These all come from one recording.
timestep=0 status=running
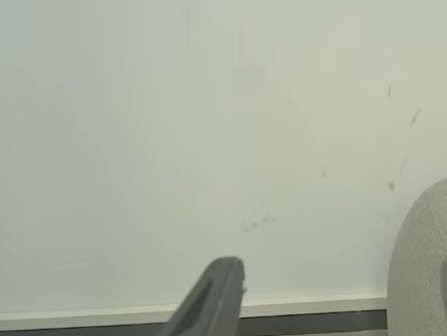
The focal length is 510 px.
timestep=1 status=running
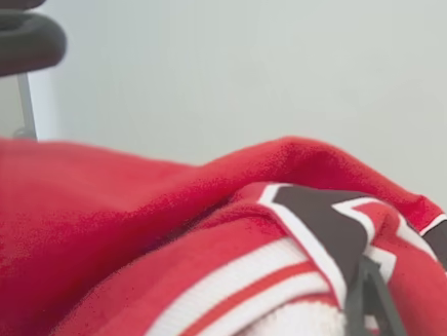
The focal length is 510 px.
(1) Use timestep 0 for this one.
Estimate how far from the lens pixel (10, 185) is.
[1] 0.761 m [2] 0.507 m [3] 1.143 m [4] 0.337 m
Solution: [1]
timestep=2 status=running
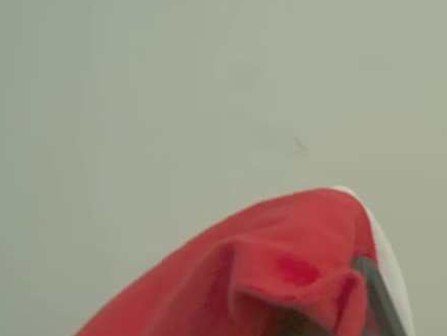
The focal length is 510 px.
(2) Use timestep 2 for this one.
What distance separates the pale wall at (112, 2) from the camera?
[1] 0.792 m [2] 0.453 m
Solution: [2]
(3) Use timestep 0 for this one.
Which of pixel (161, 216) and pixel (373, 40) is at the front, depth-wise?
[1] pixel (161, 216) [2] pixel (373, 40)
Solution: [2]
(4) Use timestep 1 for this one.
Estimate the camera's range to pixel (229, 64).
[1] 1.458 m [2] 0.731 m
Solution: [2]
